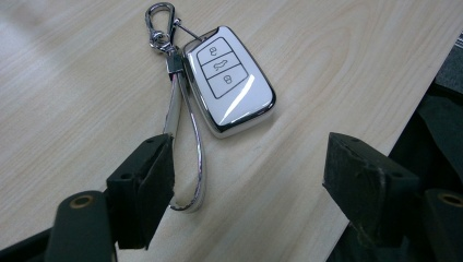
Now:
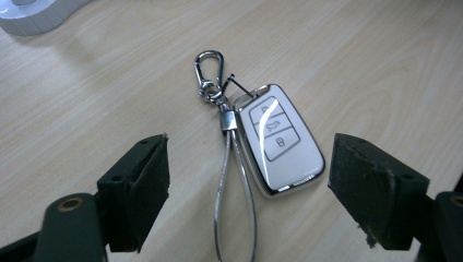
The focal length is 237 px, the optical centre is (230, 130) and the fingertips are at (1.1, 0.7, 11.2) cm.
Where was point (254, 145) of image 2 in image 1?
[201, 85]
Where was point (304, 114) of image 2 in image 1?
[258, 55]
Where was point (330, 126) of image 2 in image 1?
[286, 65]
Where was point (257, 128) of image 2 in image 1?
[204, 68]
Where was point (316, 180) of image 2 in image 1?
[267, 115]
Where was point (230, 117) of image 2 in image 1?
[176, 60]
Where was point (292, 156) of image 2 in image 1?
[240, 92]
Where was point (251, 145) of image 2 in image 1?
[198, 85]
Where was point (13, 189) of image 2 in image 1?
out of view
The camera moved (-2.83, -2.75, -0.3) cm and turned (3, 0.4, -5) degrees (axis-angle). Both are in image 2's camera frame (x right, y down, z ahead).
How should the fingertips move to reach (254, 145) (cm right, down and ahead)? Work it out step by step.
Match in image 1: (201, 85)
Lens distortion: small
With the camera's turn undone = (201, 85) rotated by (-3, -0.4, 5) degrees = (203, 95)
Parallax in x = 203 - 254 = -51 px
Pixels from centre = 203 - 230 = -27 px
Depth = (focal length · move right - pixels from centre · move ahead) / parallax = (237 · (-2.83) - (-27) · (-0.3)) / (-51) = (-670.71 - 8.1) / (-51) = -678.81 / (-51) = 13.3 cm
Right of the camera = (x - centre x) · depth / focal length = (254 - 230) · 13.3 / 237 = 1.3 cm
Down from the camera = (y - centre y) · depth / focal length = (145 - 130) · 13.3 / 237 = 0.8 cm
Offset = (right, down, depth) - fingertips = (1.3, 0.8, 13.3) - (1.1, 0.7, 11.2) = (0.2, 0.1, 2.1) cm
Between the fingers? no
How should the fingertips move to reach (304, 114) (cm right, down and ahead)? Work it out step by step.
Match in image 1: (258, 55)
Lens distortion: small
With the camera's turn undone = (258, 55) rotated by (-3, -0.4, 5) degrees = (262, 71)
Parallax in y = 71 - 114 = -43 px
Pixels from centre = 71 - 130 = -59 px
Depth = (focal length · move down - pixels from centre · move ahead) / parallax = (237 · (-2.75) - (-59) · (-0.3)) / (-43) = (-651.75 - 17.7) / (-43) = -669.45 / (-43) = 15.6 cm
Right of the camera = (x - centre x) · depth / focal length = (304 - 230) · 15.6 / 237 = 4.9 cm
Down from the camera = (y - centre y) · depth / focal length = (114 - 130) · 15.6 / 237 = -1.1 cm
Offset = (right, down, depth) - fingertips = (4.9, -1.1, 15.6) - (1.1, 0.7, 11.2) = (3.8, -1.8, 4.4) cm
Between the fingers? no
